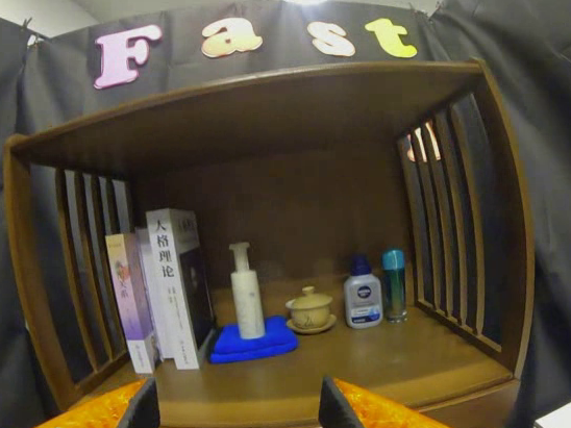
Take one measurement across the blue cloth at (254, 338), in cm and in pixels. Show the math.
True span ≈ 12.0 cm
Edges: (212, 347), (291, 332)
Apparent span = √((291 - 212)² + (347 - 332)²) = 80 px
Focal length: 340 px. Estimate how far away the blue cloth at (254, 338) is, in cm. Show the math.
Distance = focal length · true span / apparent span = 340 · 12.0 / 80 = 51.0 cm
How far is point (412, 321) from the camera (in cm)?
51.3
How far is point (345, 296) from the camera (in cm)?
53.5
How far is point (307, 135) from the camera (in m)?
0.502
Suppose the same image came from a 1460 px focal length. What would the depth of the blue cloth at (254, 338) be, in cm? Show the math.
Distance = focal length · true span / apparent span = 1460 · 12.0 / 80 = 219.0 cm
